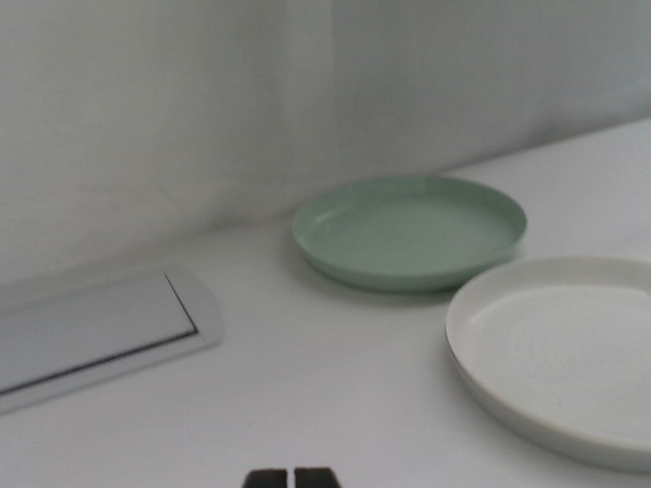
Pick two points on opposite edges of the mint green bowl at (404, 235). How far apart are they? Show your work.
Physical size ≈ 17.4 cm
Edges: (293, 233), (523, 233)
Size in the image = 523 − 293 = 230 px
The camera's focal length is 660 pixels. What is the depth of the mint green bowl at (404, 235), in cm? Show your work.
Distance from the camera = focal length × physical size / size in the image = 660 × 17.4 / 230 = 49.9 cm
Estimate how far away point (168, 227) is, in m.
0.551
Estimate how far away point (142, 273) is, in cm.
51.4
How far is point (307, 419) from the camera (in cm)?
36.4
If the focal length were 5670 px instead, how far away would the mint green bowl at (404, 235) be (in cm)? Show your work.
Distance from the camera = focal length × physical size / size in the image = 5670 × 17.4 / 230 = 428.9 cm
